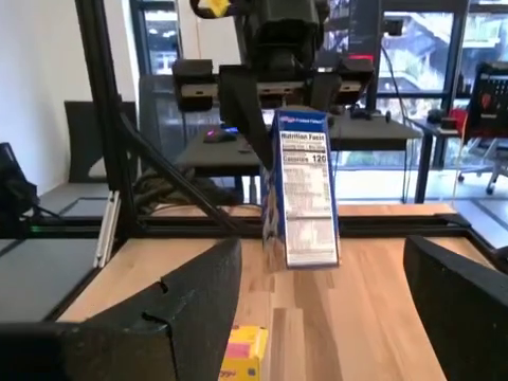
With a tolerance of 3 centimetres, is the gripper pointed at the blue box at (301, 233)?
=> Nope.
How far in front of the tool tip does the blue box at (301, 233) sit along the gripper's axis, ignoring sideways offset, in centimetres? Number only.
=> 11.9
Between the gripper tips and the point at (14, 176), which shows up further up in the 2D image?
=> The point at (14, 176).
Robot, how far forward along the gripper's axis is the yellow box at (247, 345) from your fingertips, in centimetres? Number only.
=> 13.5
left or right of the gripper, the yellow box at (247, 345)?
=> left
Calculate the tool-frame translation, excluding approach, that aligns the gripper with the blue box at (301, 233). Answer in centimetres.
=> 0.6 left / 5.7 down
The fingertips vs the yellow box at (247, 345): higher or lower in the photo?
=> Higher.
